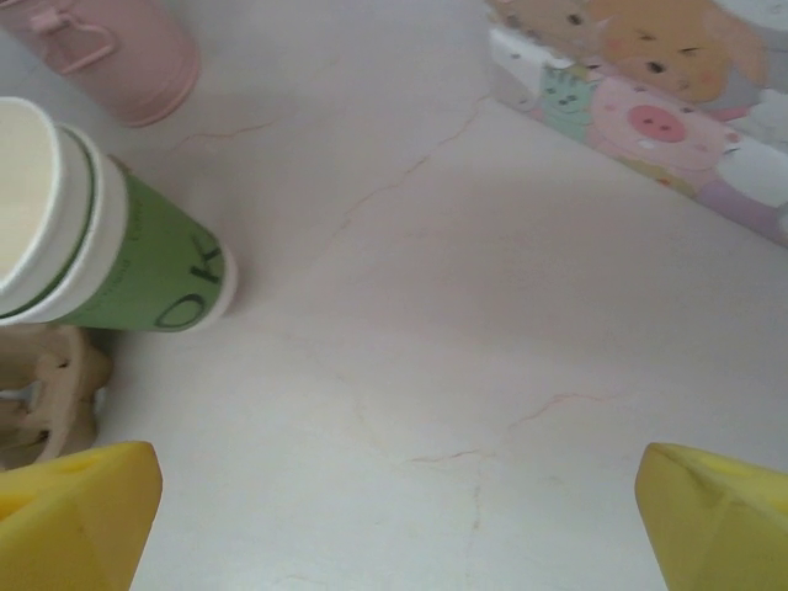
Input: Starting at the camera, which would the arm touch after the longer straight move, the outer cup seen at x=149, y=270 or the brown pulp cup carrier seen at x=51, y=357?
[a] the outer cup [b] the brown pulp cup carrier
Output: b
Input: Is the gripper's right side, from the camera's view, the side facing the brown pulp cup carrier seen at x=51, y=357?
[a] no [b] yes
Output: a
